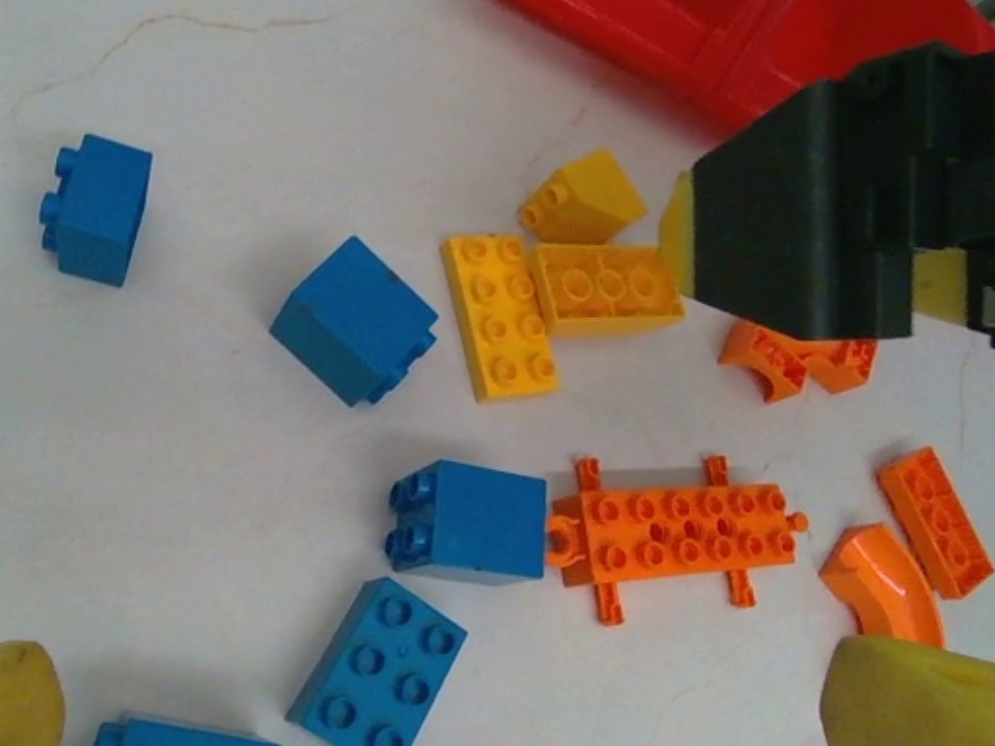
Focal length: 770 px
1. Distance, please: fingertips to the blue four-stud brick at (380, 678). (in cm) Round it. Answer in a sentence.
From the end effector fingertips to the blue four-stud brick at (380, 678) it is 13 centimeters.
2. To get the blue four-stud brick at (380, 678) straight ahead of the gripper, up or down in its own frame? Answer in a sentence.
In the end effector's frame, the vertical direction toward the blue four-stud brick at (380, 678) is down.
